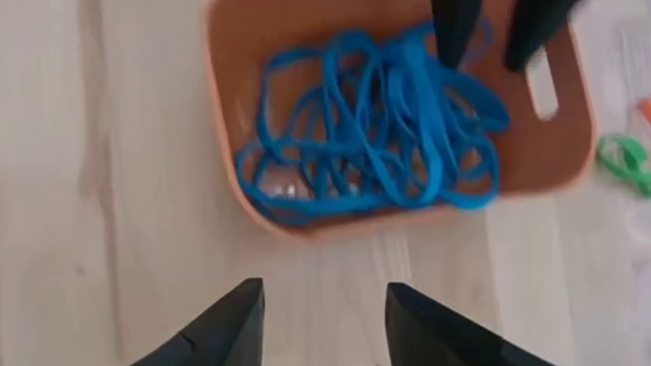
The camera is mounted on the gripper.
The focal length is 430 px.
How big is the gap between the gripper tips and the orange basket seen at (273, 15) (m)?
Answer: 0.129 m.
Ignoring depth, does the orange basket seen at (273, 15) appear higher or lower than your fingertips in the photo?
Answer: Higher.
